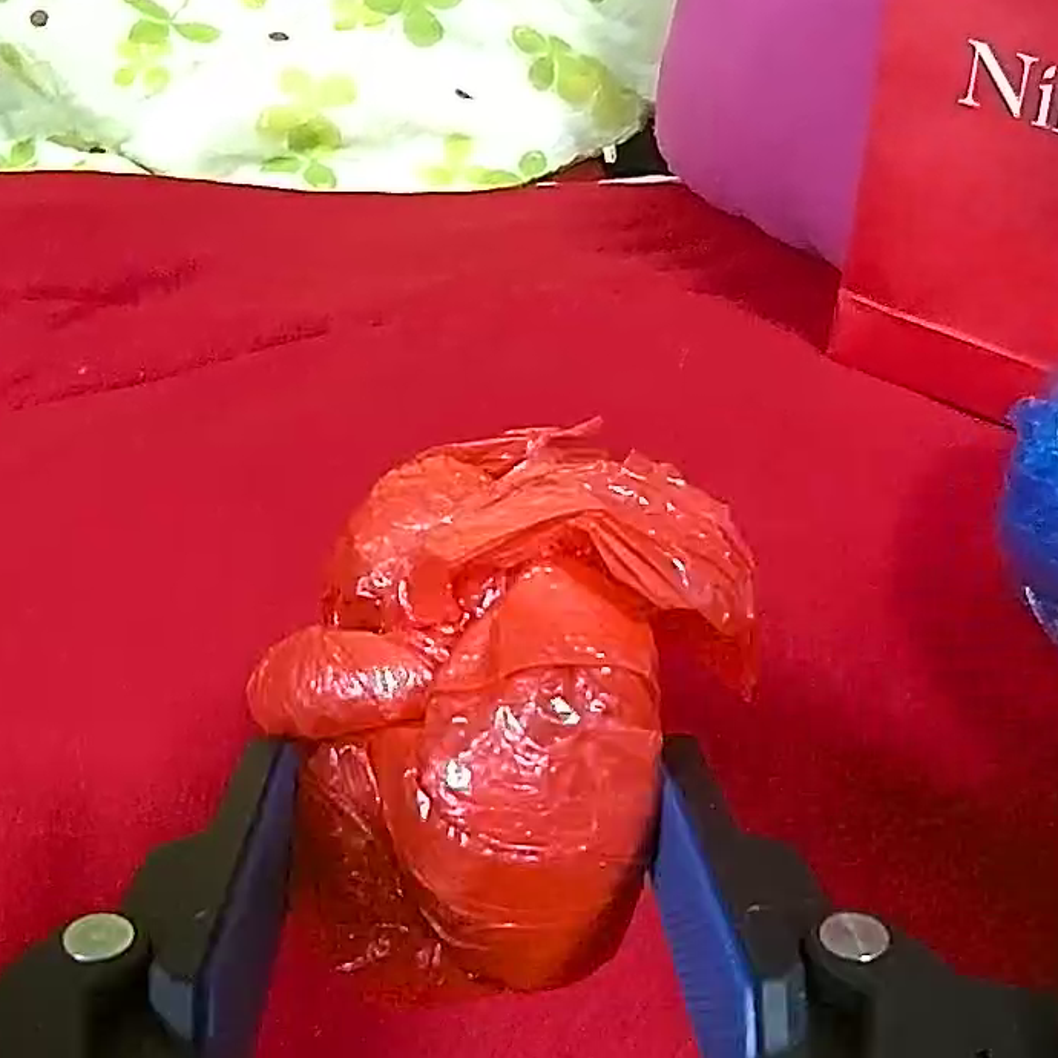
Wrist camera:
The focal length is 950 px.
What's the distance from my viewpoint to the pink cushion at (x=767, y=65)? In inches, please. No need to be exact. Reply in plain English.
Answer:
The pink cushion at (x=767, y=65) is at a depth of 22 in.
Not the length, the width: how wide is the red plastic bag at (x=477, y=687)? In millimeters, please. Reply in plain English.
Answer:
The estimated width of the red plastic bag at (x=477, y=687) is 43 mm.
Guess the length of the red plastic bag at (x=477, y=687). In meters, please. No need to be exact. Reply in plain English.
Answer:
A ruler laid along the red plastic bag at (x=477, y=687) would read about 0.07 m.
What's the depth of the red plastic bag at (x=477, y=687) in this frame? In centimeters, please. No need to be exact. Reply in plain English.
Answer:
Relative to the camera, the red plastic bag at (x=477, y=687) sits at a depth of 10 cm.
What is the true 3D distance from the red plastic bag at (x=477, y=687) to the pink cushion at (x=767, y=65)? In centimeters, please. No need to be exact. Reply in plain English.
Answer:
The segment joining the red plastic bag at (x=477, y=687) and the pink cushion at (x=767, y=65) has a length of 59 cm.
